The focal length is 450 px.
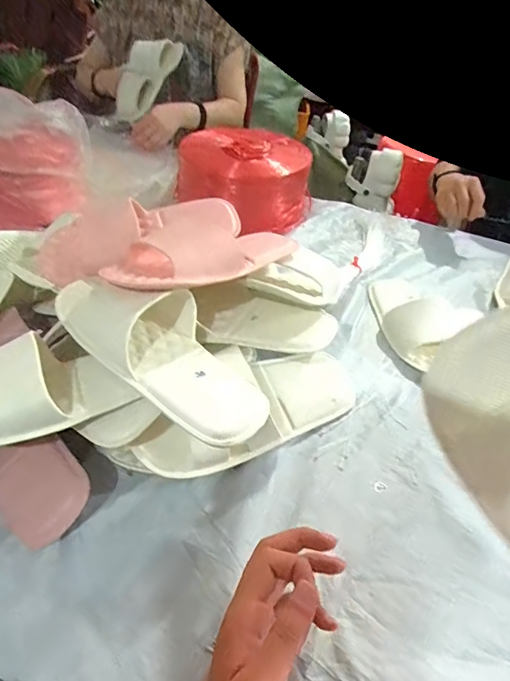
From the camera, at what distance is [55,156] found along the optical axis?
0.76m

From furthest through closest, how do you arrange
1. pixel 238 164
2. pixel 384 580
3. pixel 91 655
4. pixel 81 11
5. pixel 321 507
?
pixel 81 11, pixel 238 164, pixel 321 507, pixel 384 580, pixel 91 655

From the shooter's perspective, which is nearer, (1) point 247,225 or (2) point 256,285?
(2) point 256,285

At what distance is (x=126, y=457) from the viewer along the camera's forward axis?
18.46 inches

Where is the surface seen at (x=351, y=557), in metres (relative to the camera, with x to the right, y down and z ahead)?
(0.089, 0.200, 0.413)

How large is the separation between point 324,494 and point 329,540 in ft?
0.40

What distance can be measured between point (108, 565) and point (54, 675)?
0.08 m

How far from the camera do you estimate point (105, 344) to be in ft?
1.37

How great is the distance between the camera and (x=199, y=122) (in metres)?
1.21

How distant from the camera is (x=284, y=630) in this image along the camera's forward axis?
0.28m

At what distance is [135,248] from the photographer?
476mm

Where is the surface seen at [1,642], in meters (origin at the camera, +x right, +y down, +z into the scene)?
(-0.199, 0.237, 0.351)

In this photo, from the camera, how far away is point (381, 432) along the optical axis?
1.714 ft

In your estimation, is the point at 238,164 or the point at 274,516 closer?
the point at 274,516

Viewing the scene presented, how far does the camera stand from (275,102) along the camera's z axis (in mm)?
2371

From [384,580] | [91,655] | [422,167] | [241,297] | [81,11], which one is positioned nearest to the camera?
[91,655]

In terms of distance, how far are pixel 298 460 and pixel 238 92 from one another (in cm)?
116.6

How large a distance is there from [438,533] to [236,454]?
21.0 cm

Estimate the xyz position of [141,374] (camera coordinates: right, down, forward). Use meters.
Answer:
(-0.104, 0.031, 0.408)

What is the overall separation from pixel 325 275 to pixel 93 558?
15.13 inches

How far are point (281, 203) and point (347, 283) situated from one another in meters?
0.24

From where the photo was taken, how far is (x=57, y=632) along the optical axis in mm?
358

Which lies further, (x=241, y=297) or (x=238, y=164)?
(x=238, y=164)
